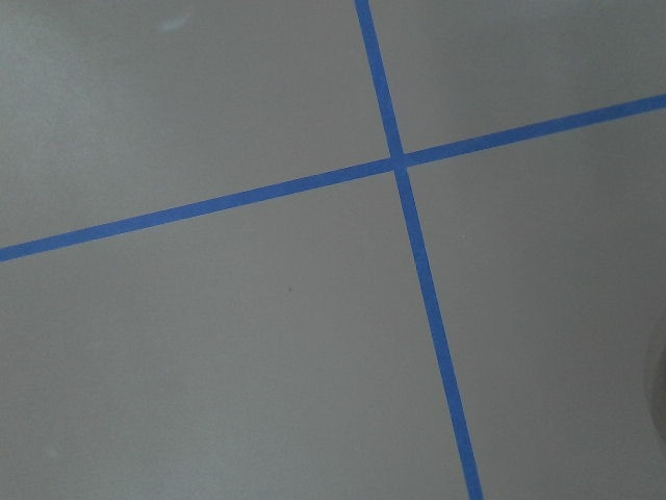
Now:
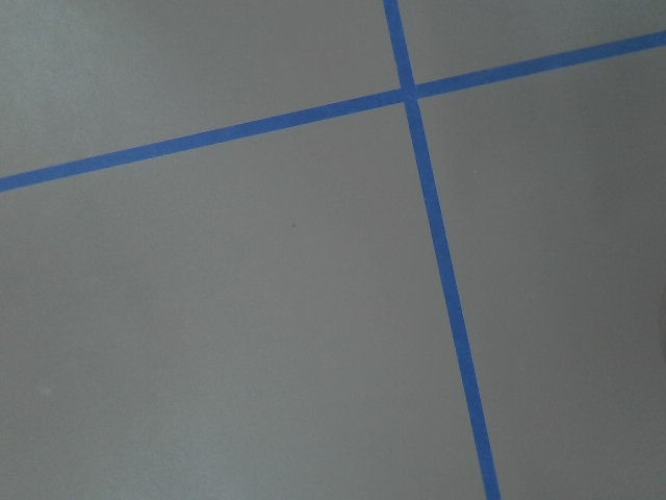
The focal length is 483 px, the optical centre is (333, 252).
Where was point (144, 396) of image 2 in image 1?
[148, 456]
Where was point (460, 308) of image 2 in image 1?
[452, 367]
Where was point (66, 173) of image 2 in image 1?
[71, 241]
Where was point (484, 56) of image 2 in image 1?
[469, 126]
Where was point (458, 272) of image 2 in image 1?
[449, 332]
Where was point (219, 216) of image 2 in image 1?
[218, 281]
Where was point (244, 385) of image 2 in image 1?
[244, 445]
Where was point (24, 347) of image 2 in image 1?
[31, 410]
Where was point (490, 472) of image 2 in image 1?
out of view
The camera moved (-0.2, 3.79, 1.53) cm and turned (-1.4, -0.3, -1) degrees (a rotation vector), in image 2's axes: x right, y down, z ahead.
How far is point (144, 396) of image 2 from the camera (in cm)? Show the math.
Same point in image 1: (148, 456)
Lens distortion: small
Without the rotation = (148, 456) rotated by (1.4, 0.3, 1) degrees = (149, 439)
Disparity in y = 439 - 396 = 43 px
Pixels from centre = 439 - 252 = 187 px
Depth = (focal length * move down - pixels from centre * move ahead) / disparity = (483 * 3.79 - 187 * 1.53) / 43 = (1830.57 - 286.11) / 43 = 1544.46 / 43 = 35.9 cm
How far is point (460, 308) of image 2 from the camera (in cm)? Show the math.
Same point in image 1: (452, 367)
Lens distortion: small
Without the rotation = (452, 367) rotated by (1.4, 0.3, 1) degrees = (452, 357)
Disparity in y = 357 - 308 = 49 px
Pixels from centre = 357 - 252 = 105 px
Depth = (focal length * move down - pixels from centre * move ahead) / disparity = (483 * 3.79 - 105 * 1.53) / 49 = (1830.57 - 160.65) / 49 = 1669.92 / 49 = 34.1 cm
